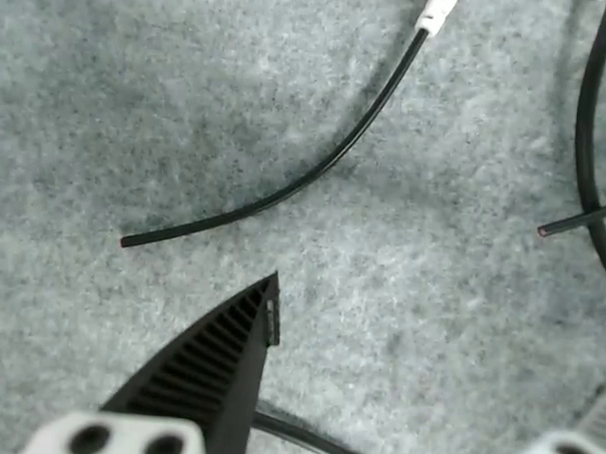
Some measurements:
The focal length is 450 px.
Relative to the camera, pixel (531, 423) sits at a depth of 6.2 in.
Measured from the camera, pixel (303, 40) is 6.0 in away.
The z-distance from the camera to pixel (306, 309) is 6.2 in.
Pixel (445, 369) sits 6.2 in from the camera.
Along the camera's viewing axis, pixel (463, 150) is 6.1 in out.
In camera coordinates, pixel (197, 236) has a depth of 6.2 in.
